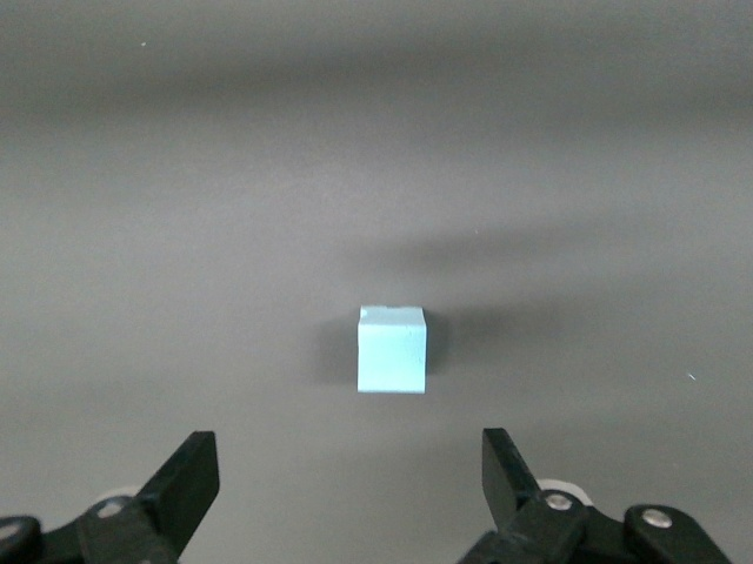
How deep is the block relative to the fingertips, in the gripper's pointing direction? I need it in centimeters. 21.6
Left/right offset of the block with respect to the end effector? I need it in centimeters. right by 1.9
